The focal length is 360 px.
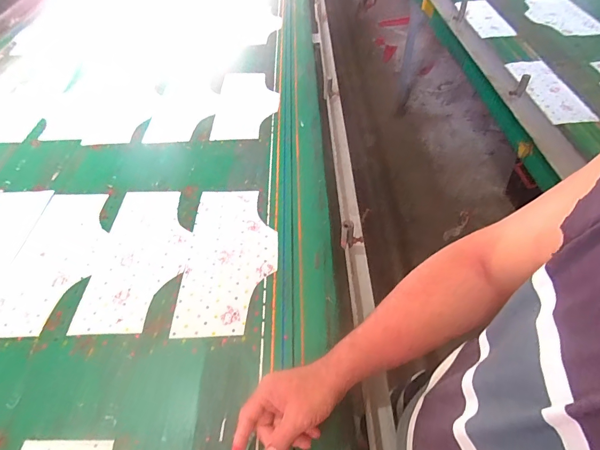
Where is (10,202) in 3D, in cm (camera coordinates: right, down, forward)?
(-64.7, -4.9, 81.1)

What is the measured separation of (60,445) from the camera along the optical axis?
1.604 ft

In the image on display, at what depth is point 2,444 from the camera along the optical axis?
1.642 ft

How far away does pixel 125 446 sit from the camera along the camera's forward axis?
48.6 cm

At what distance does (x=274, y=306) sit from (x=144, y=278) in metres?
0.25

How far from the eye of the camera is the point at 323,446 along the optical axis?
48.2 cm

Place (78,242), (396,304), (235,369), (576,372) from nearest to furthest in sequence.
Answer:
(576,372) < (396,304) < (235,369) < (78,242)

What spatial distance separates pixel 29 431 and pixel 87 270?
0.27 meters

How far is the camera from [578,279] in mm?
246

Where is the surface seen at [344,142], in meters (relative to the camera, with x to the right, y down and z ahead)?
(0.112, -0.207, 0.910)

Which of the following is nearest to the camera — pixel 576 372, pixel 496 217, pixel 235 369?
pixel 576 372

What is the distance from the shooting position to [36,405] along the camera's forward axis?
0.52 m

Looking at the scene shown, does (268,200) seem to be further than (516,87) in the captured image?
No

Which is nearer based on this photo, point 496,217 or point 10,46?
point 10,46

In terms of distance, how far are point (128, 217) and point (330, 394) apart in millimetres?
558

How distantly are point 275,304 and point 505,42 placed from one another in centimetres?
129.1

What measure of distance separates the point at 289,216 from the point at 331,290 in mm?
194

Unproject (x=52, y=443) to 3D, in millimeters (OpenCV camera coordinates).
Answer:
(-334, 296, 491)

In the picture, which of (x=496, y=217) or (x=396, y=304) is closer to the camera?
(x=396, y=304)

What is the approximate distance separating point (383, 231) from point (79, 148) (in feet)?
5.70

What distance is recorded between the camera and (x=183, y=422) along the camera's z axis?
50.3 cm

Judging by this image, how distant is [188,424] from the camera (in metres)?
0.50

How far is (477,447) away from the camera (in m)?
0.30
